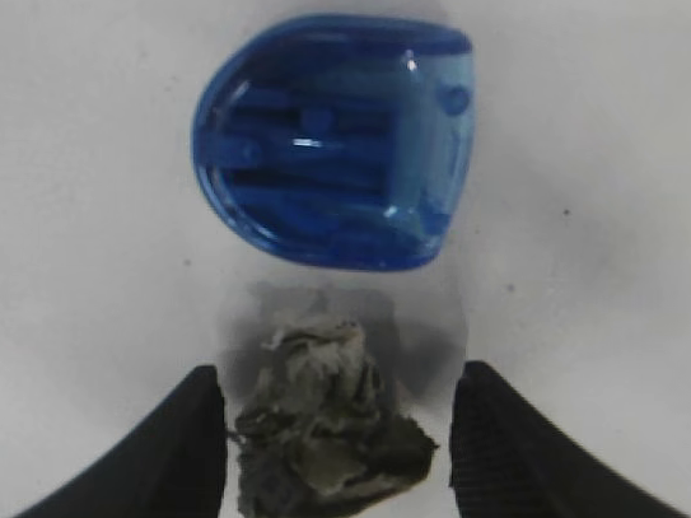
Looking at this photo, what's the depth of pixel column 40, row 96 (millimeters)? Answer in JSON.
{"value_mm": 102}
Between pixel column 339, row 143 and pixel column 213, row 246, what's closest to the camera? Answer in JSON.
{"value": "pixel column 339, row 143"}
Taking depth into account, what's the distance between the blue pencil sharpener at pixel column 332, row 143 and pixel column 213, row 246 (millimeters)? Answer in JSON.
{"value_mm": 35}
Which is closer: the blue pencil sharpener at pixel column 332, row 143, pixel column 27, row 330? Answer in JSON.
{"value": "blue pencil sharpener at pixel column 332, row 143"}
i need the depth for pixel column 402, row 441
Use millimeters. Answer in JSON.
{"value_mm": 105}
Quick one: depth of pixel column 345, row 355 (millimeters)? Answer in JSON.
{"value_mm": 104}
